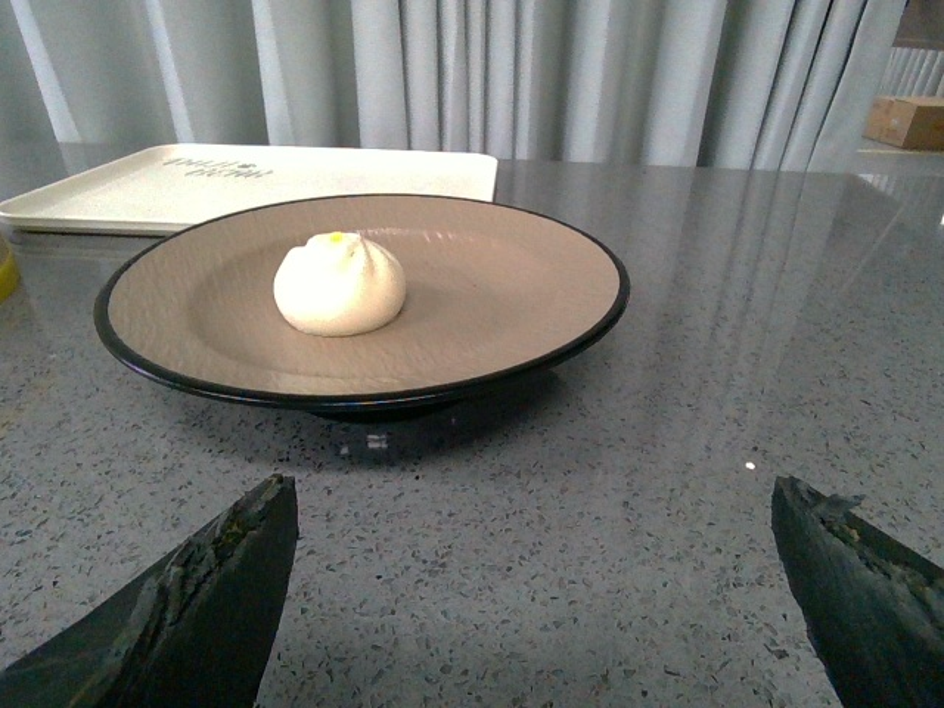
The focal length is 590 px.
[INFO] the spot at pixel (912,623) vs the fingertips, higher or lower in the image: lower
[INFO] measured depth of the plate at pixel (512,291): 0.292 meters
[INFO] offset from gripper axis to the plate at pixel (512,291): 0.011 meters to the right / 0.046 meters down
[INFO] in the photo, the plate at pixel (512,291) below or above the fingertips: above
